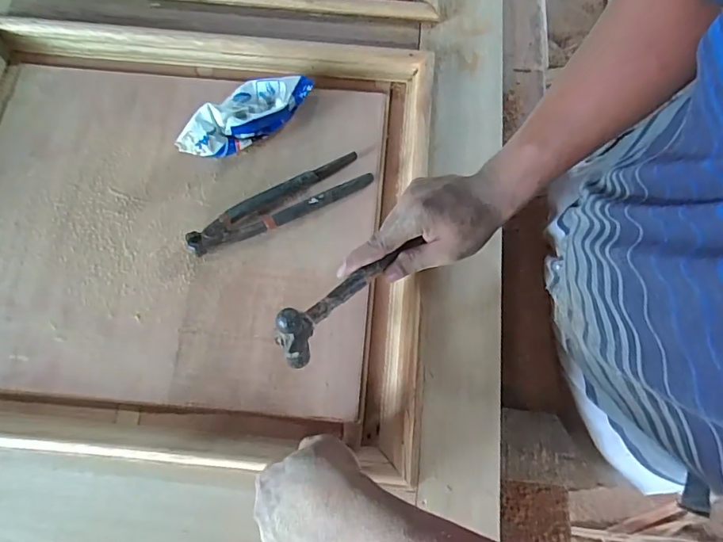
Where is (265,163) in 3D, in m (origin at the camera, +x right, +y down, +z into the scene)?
(-0.117, -0.131, 0.603)

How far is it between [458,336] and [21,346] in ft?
1.53

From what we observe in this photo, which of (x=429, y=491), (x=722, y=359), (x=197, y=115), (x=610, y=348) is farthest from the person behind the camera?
(x=197, y=115)

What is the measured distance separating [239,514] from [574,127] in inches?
18.50

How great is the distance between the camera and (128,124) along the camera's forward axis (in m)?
0.60

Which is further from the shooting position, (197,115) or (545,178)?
(197,115)

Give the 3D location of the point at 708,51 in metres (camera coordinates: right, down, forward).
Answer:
(0.188, -0.119, 0.270)

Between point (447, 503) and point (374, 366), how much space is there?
5.88 inches

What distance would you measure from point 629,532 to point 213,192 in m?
1.30

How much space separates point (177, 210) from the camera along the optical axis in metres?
0.58

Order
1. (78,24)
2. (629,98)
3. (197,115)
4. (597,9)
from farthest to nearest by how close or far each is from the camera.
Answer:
1. (597,9)
2. (78,24)
3. (197,115)
4. (629,98)

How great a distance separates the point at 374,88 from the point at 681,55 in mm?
350

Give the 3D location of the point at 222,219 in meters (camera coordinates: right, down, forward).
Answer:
(-0.156, -0.057, 0.556)

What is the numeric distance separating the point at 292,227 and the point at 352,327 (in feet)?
0.45

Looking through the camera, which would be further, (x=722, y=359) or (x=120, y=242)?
(x=120, y=242)

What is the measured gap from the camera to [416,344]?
1.690 ft

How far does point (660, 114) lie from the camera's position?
432mm

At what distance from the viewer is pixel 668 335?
0.30 meters

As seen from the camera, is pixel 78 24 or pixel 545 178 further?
pixel 78 24

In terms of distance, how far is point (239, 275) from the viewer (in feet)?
1.83

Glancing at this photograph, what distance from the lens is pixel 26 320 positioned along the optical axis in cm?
53.7

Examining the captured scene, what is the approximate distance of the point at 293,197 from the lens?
23.01 inches

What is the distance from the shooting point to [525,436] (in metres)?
0.54
